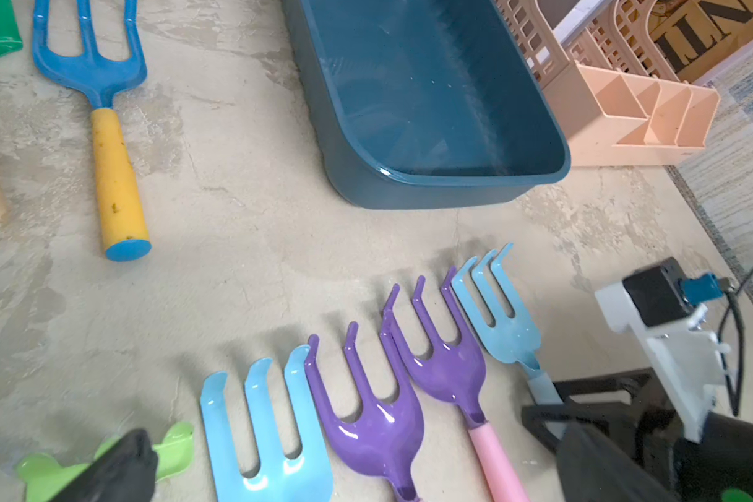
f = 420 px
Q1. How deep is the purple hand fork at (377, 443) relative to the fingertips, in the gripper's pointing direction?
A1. 11.5 cm

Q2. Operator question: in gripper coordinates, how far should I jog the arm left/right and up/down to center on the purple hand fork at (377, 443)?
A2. right by 0.6 cm and down by 15.6 cm

